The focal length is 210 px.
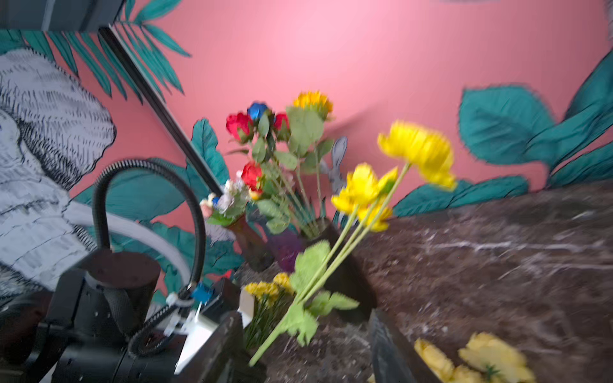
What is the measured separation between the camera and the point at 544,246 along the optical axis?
1.293ft

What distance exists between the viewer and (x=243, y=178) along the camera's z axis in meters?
0.50

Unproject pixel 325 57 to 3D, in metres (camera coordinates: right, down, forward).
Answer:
(0.059, -0.344, 0.565)

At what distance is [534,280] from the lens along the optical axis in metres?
0.36

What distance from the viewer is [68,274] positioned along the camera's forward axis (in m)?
0.19

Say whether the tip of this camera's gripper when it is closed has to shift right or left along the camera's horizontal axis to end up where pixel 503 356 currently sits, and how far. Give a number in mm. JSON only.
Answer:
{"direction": "right", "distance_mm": 245}

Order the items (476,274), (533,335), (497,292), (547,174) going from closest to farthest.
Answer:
(533,335)
(497,292)
(476,274)
(547,174)

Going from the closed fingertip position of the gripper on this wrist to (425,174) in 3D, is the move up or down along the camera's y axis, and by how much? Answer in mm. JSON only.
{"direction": "up", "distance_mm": 68}

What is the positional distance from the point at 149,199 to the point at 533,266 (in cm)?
102.3

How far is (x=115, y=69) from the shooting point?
74.9cm

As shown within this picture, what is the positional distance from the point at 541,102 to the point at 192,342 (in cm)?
73.7

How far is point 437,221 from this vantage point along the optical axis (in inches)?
22.59

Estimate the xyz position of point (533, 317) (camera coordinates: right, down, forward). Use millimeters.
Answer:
(350, 170, 324)

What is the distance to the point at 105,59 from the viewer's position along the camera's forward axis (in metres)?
0.73

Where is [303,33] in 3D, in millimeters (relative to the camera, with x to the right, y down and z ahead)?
(0, -398, 558)

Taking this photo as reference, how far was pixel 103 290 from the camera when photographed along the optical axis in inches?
7.45

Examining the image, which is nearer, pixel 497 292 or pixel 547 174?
pixel 497 292

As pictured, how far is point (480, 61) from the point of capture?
17.94 inches

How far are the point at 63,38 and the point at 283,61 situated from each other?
0.68 meters

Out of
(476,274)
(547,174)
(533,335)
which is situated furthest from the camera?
(547,174)

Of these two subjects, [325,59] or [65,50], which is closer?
[325,59]

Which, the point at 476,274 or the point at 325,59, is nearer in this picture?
the point at 476,274

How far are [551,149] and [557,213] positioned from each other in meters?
0.14

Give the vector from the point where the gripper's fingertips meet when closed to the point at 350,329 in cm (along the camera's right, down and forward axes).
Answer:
(9.8, 21.1, 35.7)

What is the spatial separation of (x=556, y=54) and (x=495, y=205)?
295 millimetres

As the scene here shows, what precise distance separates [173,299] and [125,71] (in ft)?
3.02

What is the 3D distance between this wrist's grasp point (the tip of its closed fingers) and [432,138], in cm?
15.2
